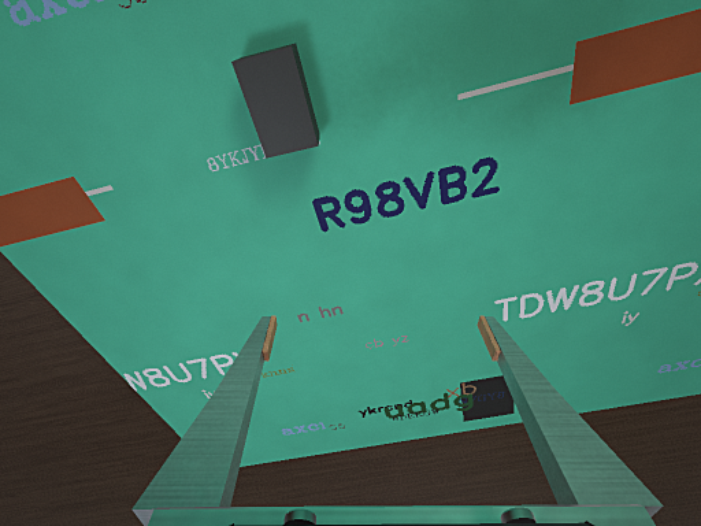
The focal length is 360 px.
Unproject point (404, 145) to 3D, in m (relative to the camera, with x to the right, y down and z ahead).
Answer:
(0.026, -0.057, 0.172)

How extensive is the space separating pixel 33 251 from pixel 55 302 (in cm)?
3.8

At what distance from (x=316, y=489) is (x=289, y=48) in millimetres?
2762

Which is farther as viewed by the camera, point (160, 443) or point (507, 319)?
point (160, 443)

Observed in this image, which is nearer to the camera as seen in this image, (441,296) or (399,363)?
(441,296)

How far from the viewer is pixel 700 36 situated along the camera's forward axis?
5.90 inches

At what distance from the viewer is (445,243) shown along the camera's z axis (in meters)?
0.205

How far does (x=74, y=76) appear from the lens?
0.494 ft

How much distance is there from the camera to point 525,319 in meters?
0.242

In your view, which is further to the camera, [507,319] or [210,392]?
[210,392]

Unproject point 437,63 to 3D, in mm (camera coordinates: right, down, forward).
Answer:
(37, -85, 152)

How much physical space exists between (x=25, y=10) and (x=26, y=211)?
0.096 m

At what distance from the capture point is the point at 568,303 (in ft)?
0.770

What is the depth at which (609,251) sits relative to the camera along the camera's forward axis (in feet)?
0.695

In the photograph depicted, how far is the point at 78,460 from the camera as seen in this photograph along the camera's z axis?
2072 millimetres

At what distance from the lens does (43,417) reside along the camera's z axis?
71.56 inches

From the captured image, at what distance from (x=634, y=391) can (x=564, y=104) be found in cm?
25.9
